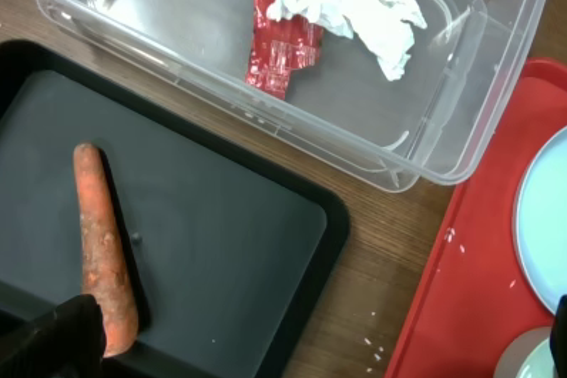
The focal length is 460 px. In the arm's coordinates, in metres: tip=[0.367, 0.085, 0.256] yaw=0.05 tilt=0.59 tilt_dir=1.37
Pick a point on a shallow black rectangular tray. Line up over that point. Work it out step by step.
Shallow black rectangular tray: at (237, 230)
Where the gripper would land: (273, 236)
Offset right in the image ≈ -0.027 m
Offset up in the image ≈ 0.004 m
Image right, in the arm's axes = (cos(yaw), sin(yaw)) = (cos(0.05), sin(0.05)) = (0.999, 0.050)
Image up, in the arm's axes = (-sin(yaw), cos(yaw)) = (-0.050, 0.999)
Move = offset right × image right + offset up × image up = -0.027 × (0.999, 0.050) + 0.004 × (-0.050, 0.999) = (-0.027, 0.003) m
New position = tip + move = (0.367, 0.085) + (-0.027, 0.003) = (0.340, 0.088) m
Length of the move = √((-0.027)² + 0.003²) = 0.027 m
Lined up already (within 0.02 m)? 0.027 ≥ 0.02, so no
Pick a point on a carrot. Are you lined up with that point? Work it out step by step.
Carrot: at (107, 281)
Where the gripper would land: (273, 236)
Offset right in the image ≈ -0.111 m
Offset up in the image ≈ -0.029 m
Image right, in the arm's axes = (cos(yaw), sin(yaw)) = (cos(0.05), sin(0.05)) = (0.999, 0.050)
Image up, in the arm's axes = (-sin(yaw), cos(yaw)) = (-0.050, 0.999)
Move = offset right × image right + offset up × image up = -0.111 × (0.999, 0.050) + (-0.029) × (-0.050, 0.999) = (-0.109, -0.035) m
New position = tip + move = (0.367, 0.085) + (-0.109, -0.035) = (0.258, 0.050) m
Length of the move = √((-0.109)² + (-0.035)²) = 0.114 m
Lined up (within 0.02 m)? 0.114 ≥ 0.02, so no
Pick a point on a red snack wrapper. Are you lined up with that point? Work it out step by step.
Red snack wrapper: at (288, 39)
Where the gripper would land: (273, 236)
Offset right in the image ≈ 0.006 m
Offset up in the image ≈ 0.148 m
Image right, in the arm's axes = (cos(yaw), sin(yaw)) = (cos(0.05), sin(0.05)) = (0.999, 0.050)
Image up, in the arm's axes = (-sin(yaw), cos(yaw)) = (-0.050, 0.999)
Move = offset right × image right + offset up × image up = 0.006 × (0.999, 0.050) + 0.148 × (-0.050, 0.999) = (-0.001, 0.148) m
New position = tip + move = (0.367, 0.085) + (-0.001, 0.148) = (0.366, 0.233) m
Length of the move = √((-0.001)² + 0.148²) = 0.148 m
Lined up (within 0.02 m)? 0.148 ≥ 0.02, so no
